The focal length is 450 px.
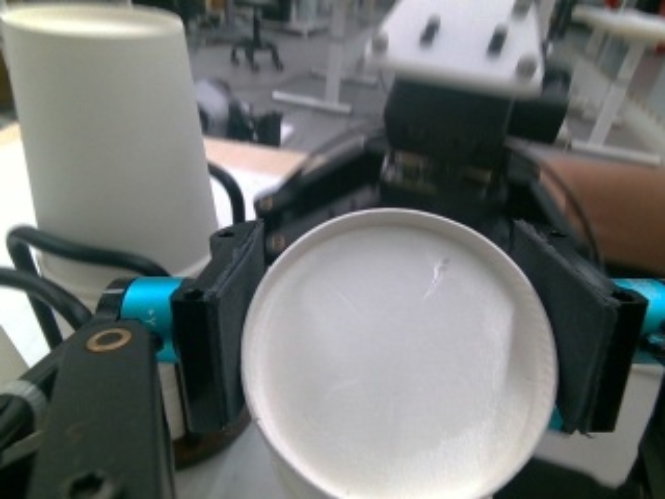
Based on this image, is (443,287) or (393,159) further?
(393,159)

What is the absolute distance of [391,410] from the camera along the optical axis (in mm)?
79

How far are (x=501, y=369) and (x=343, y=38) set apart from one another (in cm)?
291.1

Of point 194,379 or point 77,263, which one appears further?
point 77,263

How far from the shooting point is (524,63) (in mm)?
120

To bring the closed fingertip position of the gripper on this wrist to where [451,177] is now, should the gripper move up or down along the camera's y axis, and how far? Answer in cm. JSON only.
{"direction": "up", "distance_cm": 3.2}

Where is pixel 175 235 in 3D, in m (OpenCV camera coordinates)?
(-0.060, -0.005, 0.173)

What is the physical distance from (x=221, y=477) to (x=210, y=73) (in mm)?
3007

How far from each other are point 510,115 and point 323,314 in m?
0.095

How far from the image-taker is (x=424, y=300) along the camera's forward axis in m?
0.086

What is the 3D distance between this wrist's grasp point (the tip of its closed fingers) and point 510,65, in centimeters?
6.9

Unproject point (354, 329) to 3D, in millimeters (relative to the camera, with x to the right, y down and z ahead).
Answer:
(4, 15, 85)

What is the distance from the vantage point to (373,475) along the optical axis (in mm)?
77

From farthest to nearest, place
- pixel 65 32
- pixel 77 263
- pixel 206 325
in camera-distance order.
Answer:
pixel 77 263, pixel 65 32, pixel 206 325

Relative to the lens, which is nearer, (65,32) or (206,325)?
(206,325)

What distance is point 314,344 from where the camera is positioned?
0.275 feet

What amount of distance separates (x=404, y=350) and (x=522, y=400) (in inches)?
0.88

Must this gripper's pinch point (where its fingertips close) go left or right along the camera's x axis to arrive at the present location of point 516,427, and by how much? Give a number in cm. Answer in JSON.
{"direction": "right", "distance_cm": 1.8}

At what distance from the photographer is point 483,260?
0.089m

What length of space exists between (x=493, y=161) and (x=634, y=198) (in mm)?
170

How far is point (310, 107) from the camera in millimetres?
2639

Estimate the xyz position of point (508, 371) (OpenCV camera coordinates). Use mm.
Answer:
(32, 22, 81)

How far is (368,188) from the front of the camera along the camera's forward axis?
17.6 centimetres

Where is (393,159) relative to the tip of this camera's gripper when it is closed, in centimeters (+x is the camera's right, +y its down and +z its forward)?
(0.9, -4.0, 5.3)

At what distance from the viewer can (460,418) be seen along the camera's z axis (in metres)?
0.079

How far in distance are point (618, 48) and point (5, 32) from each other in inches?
128.48

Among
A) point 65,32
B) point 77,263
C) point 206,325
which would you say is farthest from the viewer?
point 77,263
